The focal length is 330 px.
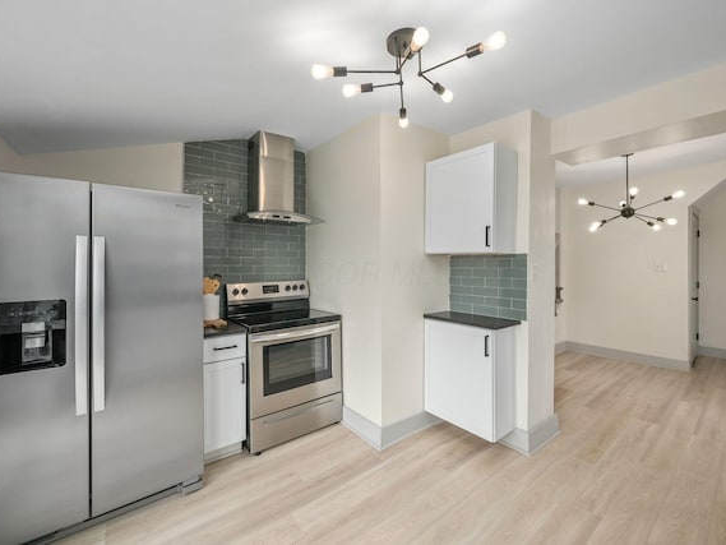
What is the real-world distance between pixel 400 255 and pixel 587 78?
1613 millimetres

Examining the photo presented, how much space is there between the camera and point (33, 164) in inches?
91.0

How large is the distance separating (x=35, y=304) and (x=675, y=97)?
3.64m

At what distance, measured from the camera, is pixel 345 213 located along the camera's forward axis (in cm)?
285

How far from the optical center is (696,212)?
15.0 ft

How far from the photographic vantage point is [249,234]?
3021 millimetres

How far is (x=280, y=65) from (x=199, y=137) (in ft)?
4.18

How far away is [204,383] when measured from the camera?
89.3 inches

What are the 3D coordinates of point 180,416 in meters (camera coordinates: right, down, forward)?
(-1.06, 0.84, 1.97)

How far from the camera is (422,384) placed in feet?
9.12

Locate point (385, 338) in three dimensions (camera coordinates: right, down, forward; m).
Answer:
(0.18, 0.50, 2.53)

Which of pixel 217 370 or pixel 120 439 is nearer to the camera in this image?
pixel 120 439

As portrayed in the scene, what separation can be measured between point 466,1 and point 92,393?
8.14 feet

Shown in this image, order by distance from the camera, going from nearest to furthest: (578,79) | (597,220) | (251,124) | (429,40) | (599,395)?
(429,40), (578,79), (251,124), (599,395), (597,220)

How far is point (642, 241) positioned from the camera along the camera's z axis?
4.49 m

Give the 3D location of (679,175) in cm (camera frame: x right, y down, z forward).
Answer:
(404, -124, 417)

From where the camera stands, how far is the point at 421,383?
109 inches

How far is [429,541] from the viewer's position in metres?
1.65

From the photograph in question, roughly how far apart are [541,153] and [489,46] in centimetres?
152

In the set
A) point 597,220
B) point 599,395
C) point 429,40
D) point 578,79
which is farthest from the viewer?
point 597,220

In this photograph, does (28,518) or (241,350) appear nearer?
(28,518)

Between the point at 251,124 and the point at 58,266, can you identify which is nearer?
the point at 58,266

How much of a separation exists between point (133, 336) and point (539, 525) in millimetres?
2363
